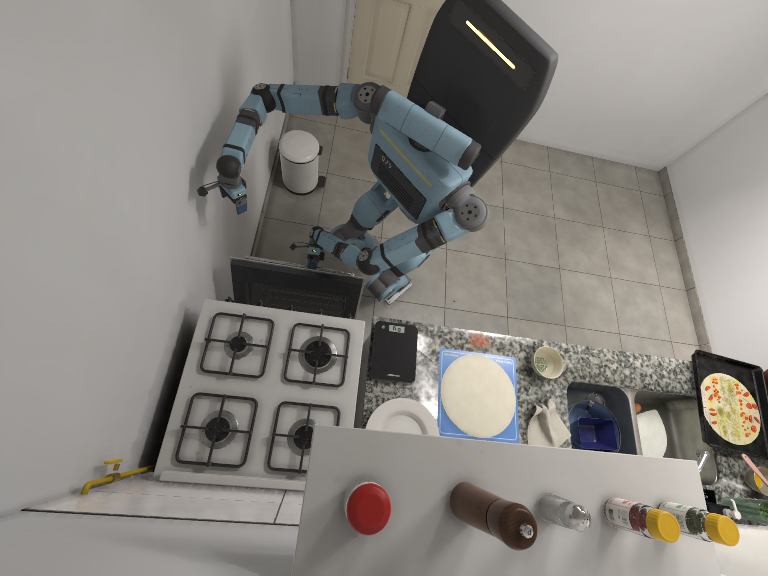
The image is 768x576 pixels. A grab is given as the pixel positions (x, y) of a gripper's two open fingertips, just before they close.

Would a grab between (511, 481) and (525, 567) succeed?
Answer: Yes

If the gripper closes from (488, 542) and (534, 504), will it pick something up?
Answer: Yes

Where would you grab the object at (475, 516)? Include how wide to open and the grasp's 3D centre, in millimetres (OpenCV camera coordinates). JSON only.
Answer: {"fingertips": [[503, 555], [518, 492]], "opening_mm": 69, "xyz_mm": [151, 279, 432]}

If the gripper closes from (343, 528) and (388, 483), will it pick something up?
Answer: Yes

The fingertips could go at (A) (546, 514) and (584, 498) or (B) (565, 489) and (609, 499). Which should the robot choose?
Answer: A

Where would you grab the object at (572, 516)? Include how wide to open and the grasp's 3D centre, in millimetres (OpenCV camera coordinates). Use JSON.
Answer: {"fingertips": [[566, 535], [570, 494]], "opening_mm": 54, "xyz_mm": [272, 334, 536]}

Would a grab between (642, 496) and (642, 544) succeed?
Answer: Yes

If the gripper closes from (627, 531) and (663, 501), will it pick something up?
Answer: Yes

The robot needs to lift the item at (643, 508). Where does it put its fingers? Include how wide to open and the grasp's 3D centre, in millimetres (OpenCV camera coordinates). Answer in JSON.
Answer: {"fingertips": [[647, 497], [648, 545]], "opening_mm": 63, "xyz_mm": [392, 346, 539]}

